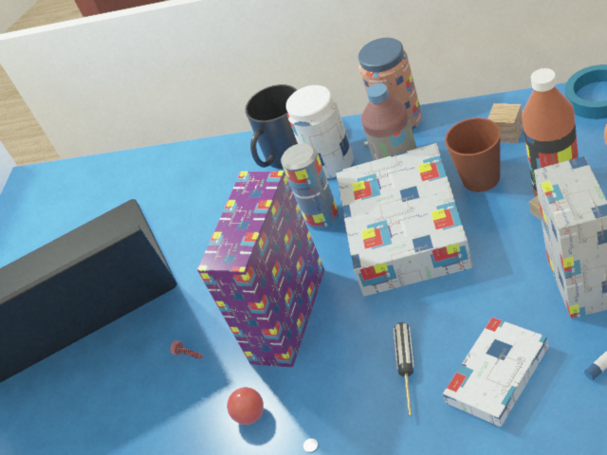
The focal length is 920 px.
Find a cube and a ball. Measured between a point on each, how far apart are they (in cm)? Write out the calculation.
Cube: pixel (507, 121), depth ≈ 137.2 cm
Ball: pixel (245, 406), depth ≈ 115.2 cm
Offset across the image ≈ 53.9 cm
Depth offset = 137.2 - 115.2 = 22.0 cm
Total distance = sqrt(offset across the image^2 + depth offset^2) = sqrt(53.9^2 + 22.0^2) = 58.2 cm
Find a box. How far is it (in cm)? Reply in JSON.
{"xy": [575, 233], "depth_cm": 104.5}
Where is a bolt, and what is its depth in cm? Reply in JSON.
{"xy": [180, 349], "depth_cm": 128.8}
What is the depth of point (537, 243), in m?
1.253
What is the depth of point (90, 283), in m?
1.245
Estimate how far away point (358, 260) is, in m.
1.246
